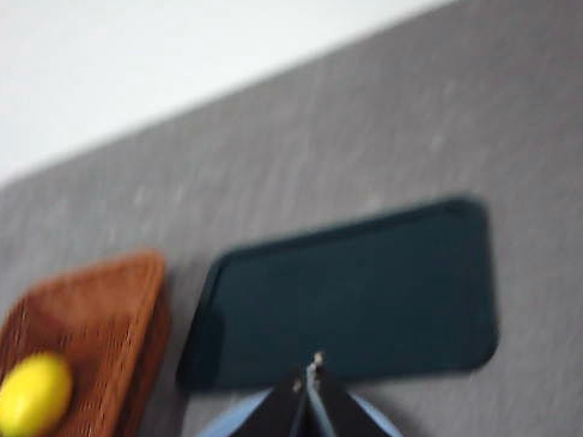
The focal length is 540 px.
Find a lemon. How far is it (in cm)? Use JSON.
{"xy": [36, 390], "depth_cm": 47.1}
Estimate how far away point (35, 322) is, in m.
0.56
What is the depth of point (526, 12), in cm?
56.4
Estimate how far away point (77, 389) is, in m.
0.52
